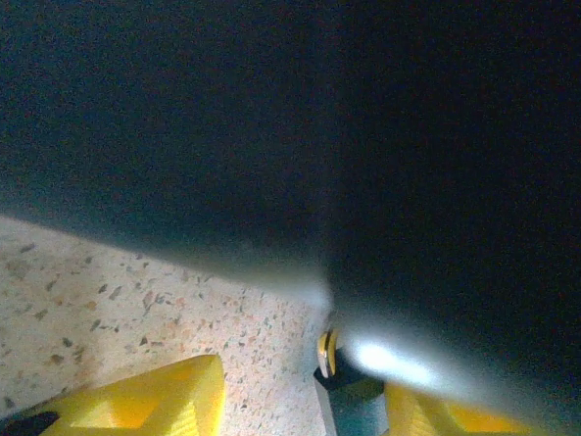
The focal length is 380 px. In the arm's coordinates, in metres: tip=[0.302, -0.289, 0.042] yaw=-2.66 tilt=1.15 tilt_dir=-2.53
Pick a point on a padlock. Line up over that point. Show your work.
Padlock: at (352, 399)
Where the gripper would land: (304, 374)
Error right in the image ≈ 0.003 m
Error up in the image ≈ -0.006 m
Image right, in the arm's axes = (cos(yaw), sin(yaw)) = (cos(-2.66), sin(-2.66)) = (-0.886, -0.463)
Image up, in the arm's axes = (-sin(yaw), cos(yaw)) = (0.463, -0.886)
Move = error right · image right + error up · image up = 0.003 · (-0.886, -0.463) + (-0.006) · (0.463, -0.886) = (-0.005, 0.004) m
Goal = tip + move = (0.302, -0.289) + (-0.005, 0.004) = (0.297, -0.285) m
Length of the move = √((-0.005)² + 0.004²) = 0.006 m
Lined up to begin with (within 0.02 m)? 0.006 < 0.02, so yes
